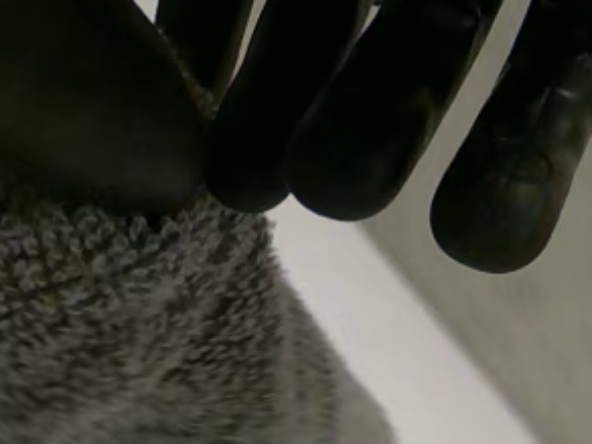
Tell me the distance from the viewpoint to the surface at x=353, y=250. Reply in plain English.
Along the camera's viewing axis, the surface at x=353, y=250 is 645 mm out.
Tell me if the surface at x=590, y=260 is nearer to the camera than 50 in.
Yes
